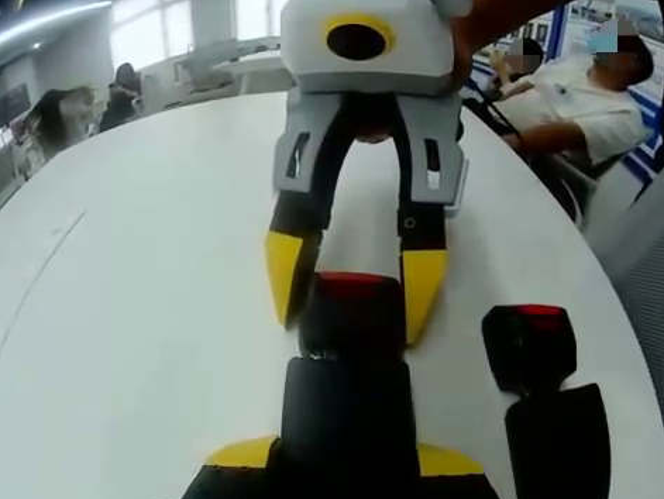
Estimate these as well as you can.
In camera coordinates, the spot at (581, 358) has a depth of 0.139 m.
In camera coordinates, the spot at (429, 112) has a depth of 0.139 m.
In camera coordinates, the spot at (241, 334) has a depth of 0.156 m.
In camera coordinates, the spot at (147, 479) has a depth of 0.090 m.
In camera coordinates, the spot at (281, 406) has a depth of 0.126 m.
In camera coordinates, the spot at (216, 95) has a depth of 2.652 m.
